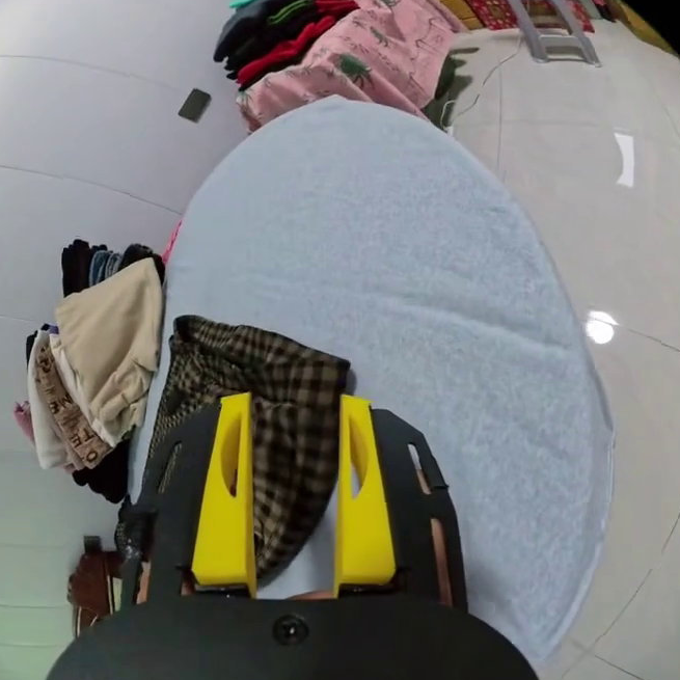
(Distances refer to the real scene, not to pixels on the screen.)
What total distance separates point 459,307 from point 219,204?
26.37 inches

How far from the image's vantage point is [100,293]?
0.764 metres

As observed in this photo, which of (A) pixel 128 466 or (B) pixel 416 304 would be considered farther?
(A) pixel 128 466

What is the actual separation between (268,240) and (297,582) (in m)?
0.465

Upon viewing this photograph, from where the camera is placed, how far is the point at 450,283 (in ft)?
0.766

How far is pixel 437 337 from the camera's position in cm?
22.7

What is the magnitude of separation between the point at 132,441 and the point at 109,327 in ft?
1.471

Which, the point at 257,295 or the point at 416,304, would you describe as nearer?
the point at 416,304

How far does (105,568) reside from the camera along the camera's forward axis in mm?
910

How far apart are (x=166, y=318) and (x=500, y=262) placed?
84.0cm

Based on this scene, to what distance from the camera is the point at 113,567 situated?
0.946 metres

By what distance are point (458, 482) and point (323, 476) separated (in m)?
0.113

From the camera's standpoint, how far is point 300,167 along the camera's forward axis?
0.428 m

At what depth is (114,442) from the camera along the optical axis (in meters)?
0.722

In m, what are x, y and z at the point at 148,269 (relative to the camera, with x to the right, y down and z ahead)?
(-0.603, -0.262, 0.810)

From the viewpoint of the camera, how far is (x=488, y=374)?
0.639ft

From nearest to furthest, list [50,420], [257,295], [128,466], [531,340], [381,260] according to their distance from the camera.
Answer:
[531,340], [381,260], [257,295], [50,420], [128,466]

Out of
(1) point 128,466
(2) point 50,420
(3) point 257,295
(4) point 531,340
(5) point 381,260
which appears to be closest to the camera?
(4) point 531,340

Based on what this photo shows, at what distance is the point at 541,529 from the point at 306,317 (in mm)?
296

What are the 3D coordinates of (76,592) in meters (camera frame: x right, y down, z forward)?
(-1.477, 1.338, 0.723)

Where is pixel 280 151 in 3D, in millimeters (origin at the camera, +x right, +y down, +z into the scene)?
(-97, -369, 500)

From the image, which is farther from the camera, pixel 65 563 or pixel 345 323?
pixel 65 563

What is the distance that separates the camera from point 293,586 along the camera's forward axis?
0.767 ft
